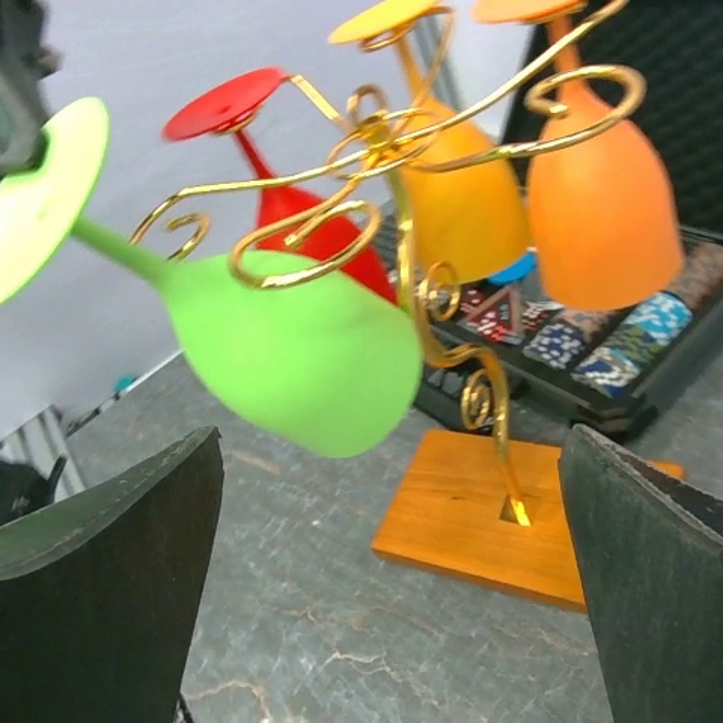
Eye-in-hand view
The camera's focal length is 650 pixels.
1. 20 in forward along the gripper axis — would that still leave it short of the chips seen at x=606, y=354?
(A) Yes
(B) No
B
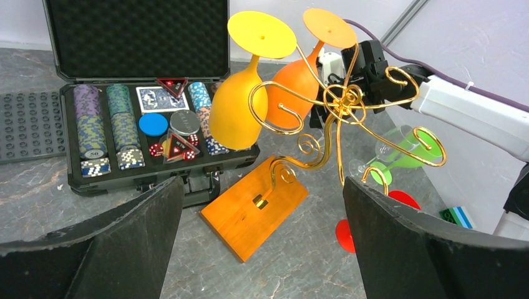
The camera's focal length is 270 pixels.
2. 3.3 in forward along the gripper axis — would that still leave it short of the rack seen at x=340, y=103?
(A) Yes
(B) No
A
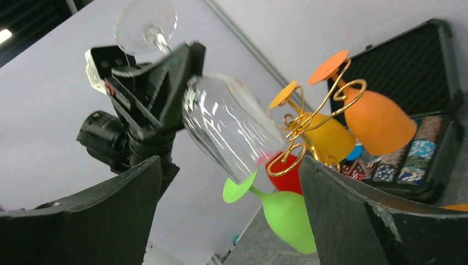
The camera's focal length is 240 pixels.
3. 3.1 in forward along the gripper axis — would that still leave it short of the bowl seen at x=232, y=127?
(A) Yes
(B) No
B
